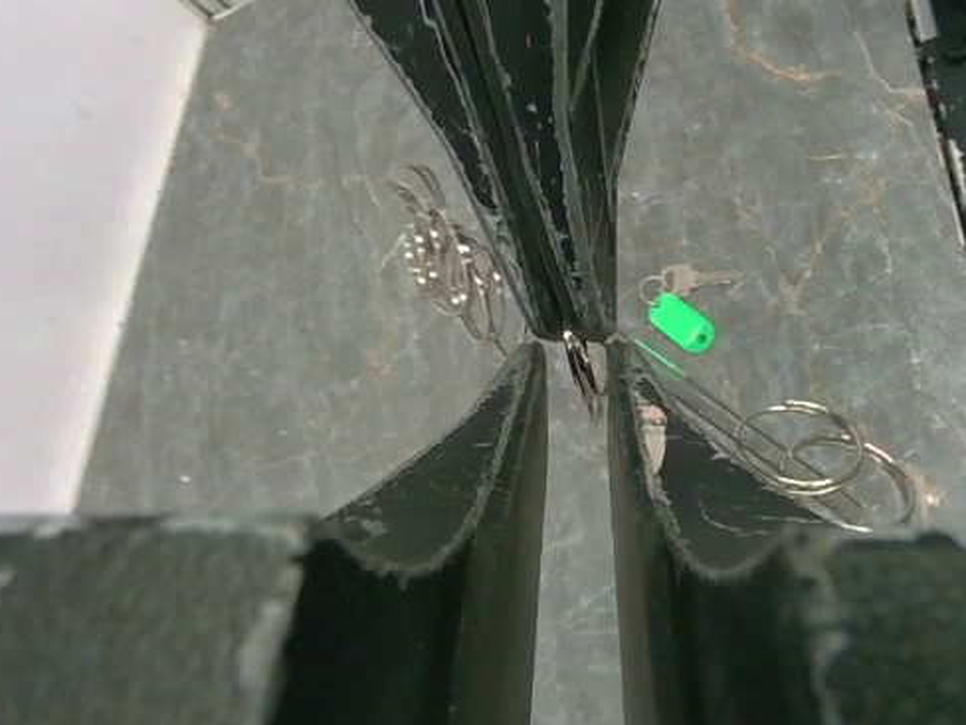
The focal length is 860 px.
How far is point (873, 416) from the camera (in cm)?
44.9
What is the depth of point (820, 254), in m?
0.505
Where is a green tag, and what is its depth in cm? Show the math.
Position in the image: (674, 317)
Endpoints: (653, 301), (709, 346)
Size in pixels = sqrt((709 - 653)^2 + (346 - 301)^2) = 72 px
True size: about 4.5 cm
Depth = focal length * true size / size in pixels = 860 * 4.5 / 72 = 53.8 cm
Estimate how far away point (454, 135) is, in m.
0.126
